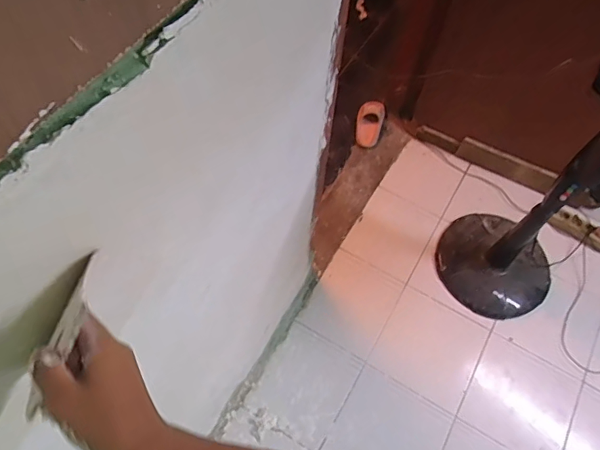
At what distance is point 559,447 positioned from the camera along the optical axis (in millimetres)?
1343

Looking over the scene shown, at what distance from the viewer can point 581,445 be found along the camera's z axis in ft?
4.585

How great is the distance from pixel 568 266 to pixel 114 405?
1661mm

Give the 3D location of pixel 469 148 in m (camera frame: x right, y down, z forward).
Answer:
(0.660, -0.299, 1.817)

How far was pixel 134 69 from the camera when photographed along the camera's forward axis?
372 millimetres

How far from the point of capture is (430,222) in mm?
1717

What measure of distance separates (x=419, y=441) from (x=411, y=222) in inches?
28.72

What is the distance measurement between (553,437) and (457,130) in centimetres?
109.8

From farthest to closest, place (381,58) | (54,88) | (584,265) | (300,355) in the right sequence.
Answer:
(381,58), (584,265), (300,355), (54,88)

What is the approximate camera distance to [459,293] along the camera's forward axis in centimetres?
157.4

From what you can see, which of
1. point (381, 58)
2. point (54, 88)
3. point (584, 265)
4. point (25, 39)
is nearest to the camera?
point (25, 39)

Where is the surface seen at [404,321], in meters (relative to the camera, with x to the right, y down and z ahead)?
(0.343, 0.317, 1.535)

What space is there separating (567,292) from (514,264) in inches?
8.05

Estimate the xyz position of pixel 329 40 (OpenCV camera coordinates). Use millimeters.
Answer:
(44, -275, 694)

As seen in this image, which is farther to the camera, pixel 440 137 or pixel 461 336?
pixel 440 137

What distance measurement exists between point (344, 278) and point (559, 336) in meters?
0.719

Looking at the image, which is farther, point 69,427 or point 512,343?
point 512,343

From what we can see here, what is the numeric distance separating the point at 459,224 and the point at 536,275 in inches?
12.41

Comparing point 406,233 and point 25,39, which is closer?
point 25,39

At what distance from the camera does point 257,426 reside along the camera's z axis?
1343 millimetres

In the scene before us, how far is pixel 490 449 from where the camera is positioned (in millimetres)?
1340

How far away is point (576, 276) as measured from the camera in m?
1.605

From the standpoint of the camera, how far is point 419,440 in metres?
1.357
